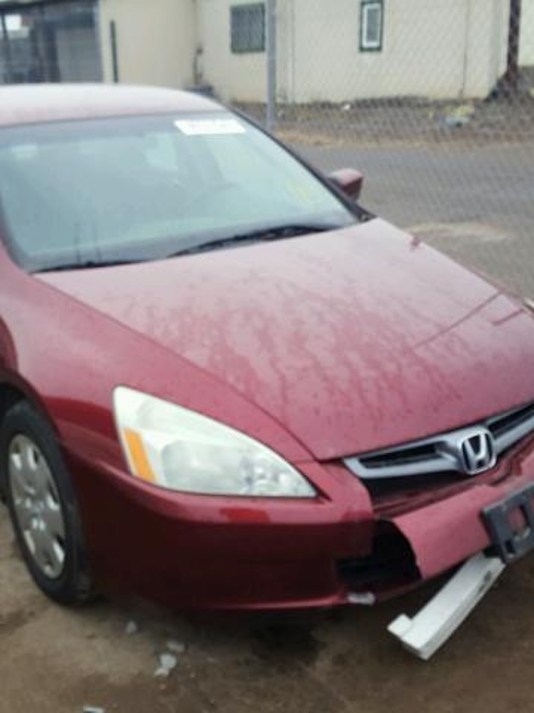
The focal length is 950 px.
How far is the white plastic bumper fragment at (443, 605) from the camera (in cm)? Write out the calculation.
Opposite edges: (405, 647), (496, 556)
Real size: about 35.7 cm
Size in pixels = sqrt((496 - 405)^2 + (647 - 556)^2) = 129 px
Depth = focal length * real size / size in pixels = 950 * 35.7 / 129 = 262.9 cm
